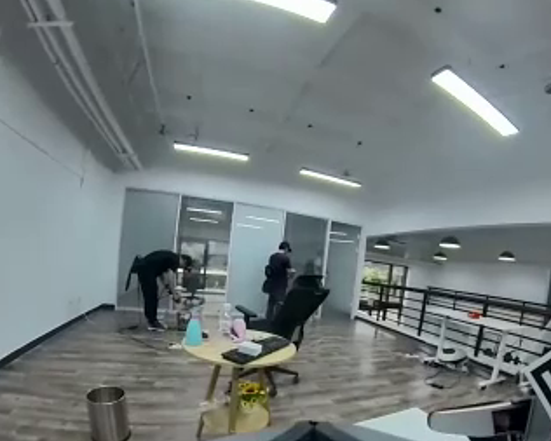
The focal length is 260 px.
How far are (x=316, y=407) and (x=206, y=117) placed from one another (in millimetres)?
4969

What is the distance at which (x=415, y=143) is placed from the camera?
452.2cm

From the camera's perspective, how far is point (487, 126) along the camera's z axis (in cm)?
322.6

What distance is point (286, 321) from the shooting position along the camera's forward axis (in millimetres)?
2010

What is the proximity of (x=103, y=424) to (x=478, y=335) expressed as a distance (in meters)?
4.448

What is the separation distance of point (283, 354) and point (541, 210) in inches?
149.84

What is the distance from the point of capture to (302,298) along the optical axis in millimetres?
1987

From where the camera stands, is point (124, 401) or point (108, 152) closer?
point (124, 401)

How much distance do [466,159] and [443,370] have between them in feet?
11.002

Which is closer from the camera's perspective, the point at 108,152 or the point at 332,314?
the point at 108,152

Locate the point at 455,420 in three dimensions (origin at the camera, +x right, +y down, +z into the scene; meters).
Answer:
(0.194, 0.207, 0.186)

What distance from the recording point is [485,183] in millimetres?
3406

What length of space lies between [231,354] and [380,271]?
5.512 meters

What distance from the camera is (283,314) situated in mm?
1981

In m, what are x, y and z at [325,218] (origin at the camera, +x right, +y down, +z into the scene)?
(1.108, -0.059, 5.927)

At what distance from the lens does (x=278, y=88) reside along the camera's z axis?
3.951 metres

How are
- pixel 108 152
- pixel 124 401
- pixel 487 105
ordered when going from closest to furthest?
pixel 124 401 → pixel 487 105 → pixel 108 152

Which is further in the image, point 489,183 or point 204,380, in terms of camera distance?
point 489,183

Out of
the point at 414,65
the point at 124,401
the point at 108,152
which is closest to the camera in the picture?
the point at 124,401

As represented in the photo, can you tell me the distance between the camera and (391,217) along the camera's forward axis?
542.8 cm

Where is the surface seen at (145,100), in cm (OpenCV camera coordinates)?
(-214.2, -205.7, 427.1)

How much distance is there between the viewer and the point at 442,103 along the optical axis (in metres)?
3.272

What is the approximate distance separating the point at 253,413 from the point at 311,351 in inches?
87.47
